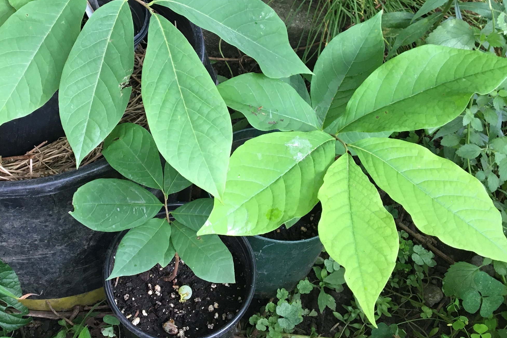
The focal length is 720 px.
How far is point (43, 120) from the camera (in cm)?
85.8
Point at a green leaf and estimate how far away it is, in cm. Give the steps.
Pixel: (185, 109)
Edges: (153, 14), (216, 196)
Span in pixels = √((216 − 153)² + (196 − 14)²) = 193 px
Real span ≈ 17.5 cm
Distance from the camera = focal length × real span ÷ span in pixels = 720 × 17.5 ÷ 193 = 65.3 cm
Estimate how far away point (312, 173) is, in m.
0.66
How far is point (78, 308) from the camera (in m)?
1.03
